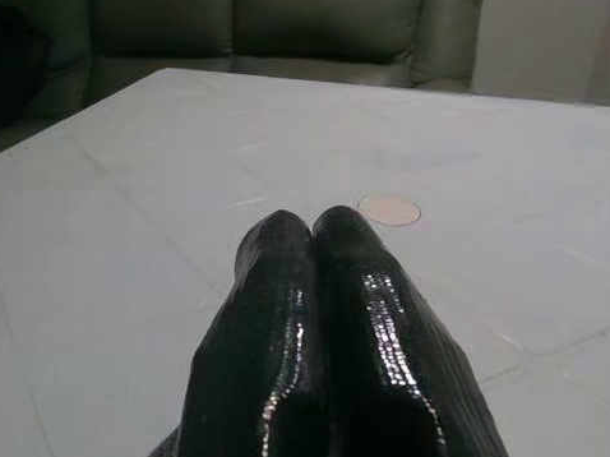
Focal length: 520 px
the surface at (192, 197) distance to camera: 0.398m
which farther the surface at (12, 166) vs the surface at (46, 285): The surface at (12, 166)
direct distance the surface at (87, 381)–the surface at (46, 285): 0.085m
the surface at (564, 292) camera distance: 0.313m
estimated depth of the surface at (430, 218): 0.385m
